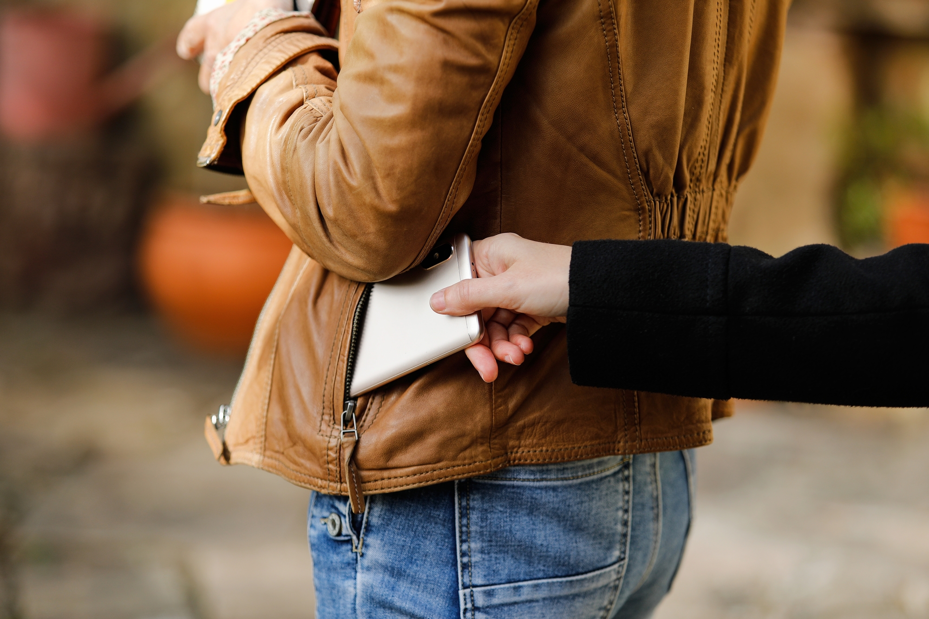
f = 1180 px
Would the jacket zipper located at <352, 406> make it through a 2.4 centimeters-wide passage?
Yes
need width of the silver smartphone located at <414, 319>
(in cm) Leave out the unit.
8.2
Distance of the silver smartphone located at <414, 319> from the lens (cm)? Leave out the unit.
91.5
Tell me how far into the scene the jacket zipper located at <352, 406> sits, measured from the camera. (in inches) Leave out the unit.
36.5
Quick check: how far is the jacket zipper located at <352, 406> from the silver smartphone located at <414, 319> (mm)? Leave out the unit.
85
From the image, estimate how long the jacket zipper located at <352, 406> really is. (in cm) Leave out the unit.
17.8
